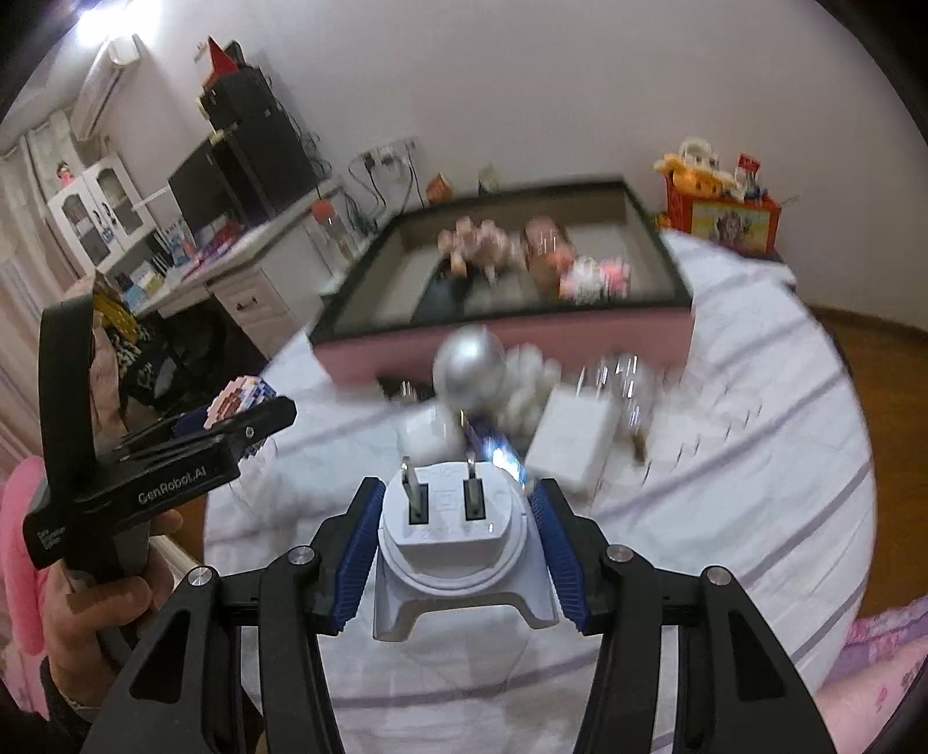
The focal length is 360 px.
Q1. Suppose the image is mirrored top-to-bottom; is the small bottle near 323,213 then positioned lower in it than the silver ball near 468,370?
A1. yes

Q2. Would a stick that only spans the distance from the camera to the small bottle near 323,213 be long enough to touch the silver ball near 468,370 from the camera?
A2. yes

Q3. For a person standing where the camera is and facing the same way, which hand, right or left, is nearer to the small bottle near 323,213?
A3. left

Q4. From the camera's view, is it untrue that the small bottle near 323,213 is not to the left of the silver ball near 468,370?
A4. yes

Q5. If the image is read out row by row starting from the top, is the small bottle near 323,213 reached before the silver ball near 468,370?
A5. yes

